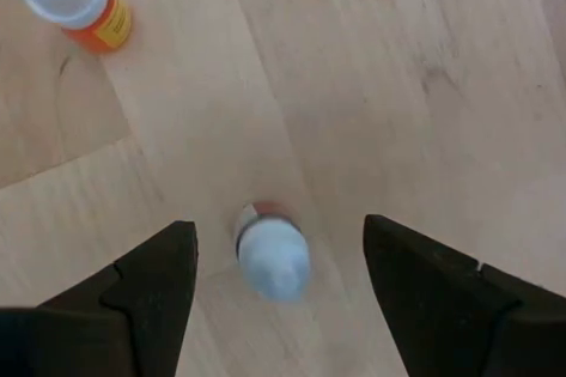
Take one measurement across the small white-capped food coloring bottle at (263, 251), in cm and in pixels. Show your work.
True size ~ 1.8 cm
Edge pixels: (236, 251), (309, 251)
Size in pixels = 309 - 236 = 73 px
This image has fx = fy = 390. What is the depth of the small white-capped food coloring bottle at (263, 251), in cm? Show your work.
Depth = focal length * true size / size in pixels = 390 * 1.8 / 73 = 9.6 cm
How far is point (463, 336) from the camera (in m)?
0.07
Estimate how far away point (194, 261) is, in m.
0.10
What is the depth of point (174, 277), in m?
0.08
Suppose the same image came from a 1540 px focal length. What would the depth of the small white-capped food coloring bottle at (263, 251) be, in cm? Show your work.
Depth = focal length * true size / size in pixels = 1540 * 1.8 / 73 = 38.0 cm
